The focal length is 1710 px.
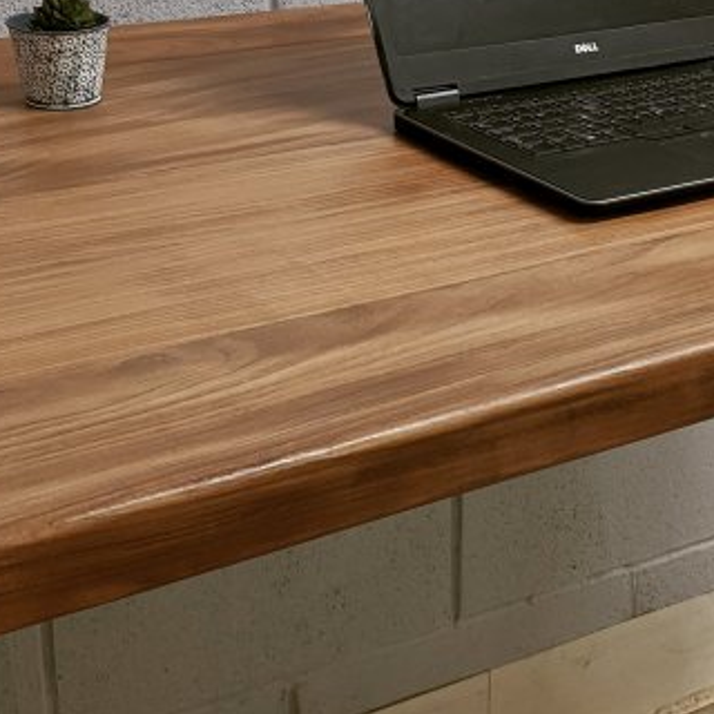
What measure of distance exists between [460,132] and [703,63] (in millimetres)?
242

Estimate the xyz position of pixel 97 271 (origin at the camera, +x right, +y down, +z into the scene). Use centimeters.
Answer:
(-13, -4, 84)

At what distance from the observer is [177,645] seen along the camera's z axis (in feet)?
5.43

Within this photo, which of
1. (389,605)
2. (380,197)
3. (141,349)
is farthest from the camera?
(389,605)

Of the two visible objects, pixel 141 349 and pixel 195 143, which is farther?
pixel 195 143

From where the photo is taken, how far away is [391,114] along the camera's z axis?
3.62 feet

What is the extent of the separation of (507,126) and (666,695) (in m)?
1.12

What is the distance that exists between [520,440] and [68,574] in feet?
0.64

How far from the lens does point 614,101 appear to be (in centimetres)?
107

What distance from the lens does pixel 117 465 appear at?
2.15 feet

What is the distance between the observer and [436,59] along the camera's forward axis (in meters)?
1.08

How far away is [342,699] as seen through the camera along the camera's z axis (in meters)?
1.76

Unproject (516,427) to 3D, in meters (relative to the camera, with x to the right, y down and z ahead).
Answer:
(0.07, 0.03, 0.71)

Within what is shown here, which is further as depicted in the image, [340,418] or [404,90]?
[404,90]

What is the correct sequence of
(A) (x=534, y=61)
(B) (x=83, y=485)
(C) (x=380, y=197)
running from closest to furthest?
(B) (x=83, y=485) → (C) (x=380, y=197) → (A) (x=534, y=61)

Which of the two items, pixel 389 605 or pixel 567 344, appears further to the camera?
pixel 389 605

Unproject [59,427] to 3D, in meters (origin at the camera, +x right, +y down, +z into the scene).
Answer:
(-0.12, 0.03, 0.69)

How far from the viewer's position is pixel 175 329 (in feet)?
2.54

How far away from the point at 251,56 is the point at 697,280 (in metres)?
0.54

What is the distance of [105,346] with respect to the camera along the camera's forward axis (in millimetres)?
757

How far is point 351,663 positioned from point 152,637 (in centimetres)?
22

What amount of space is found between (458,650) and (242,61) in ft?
2.61

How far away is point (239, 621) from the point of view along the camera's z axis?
5.51 feet
